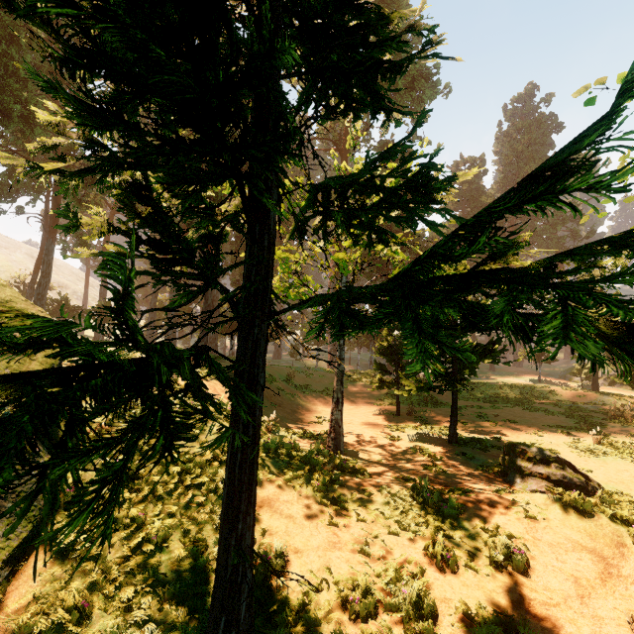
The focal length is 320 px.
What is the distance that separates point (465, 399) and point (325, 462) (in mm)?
19884

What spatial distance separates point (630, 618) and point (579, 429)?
16736mm

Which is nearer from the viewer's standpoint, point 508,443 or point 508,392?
point 508,443

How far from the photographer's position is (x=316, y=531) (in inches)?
257

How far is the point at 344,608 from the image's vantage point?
16.0ft

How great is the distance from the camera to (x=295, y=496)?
7.43 m

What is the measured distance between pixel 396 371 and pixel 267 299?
1735cm

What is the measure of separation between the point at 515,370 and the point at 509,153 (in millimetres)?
37259

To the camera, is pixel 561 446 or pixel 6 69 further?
pixel 6 69

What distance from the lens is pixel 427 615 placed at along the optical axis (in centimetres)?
475

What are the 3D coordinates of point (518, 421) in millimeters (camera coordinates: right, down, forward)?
(12341, 6398, 19406)

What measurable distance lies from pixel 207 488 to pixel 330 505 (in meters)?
2.82

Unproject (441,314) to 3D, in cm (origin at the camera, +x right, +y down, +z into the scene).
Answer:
(80, -2, 204)

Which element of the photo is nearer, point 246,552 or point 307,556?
point 246,552

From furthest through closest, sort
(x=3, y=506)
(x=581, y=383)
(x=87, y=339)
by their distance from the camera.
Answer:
1. (x=581, y=383)
2. (x=3, y=506)
3. (x=87, y=339)

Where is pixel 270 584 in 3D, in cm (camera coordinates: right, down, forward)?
(-75, 437, 517)

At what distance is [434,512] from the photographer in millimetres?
7371

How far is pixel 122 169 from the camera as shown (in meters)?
4.49

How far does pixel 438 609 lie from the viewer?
16.4ft

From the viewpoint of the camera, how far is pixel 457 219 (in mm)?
5047

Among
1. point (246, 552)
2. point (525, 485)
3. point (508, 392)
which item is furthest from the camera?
point (508, 392)

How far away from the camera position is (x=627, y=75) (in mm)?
1831

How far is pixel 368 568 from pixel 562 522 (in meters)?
4.36
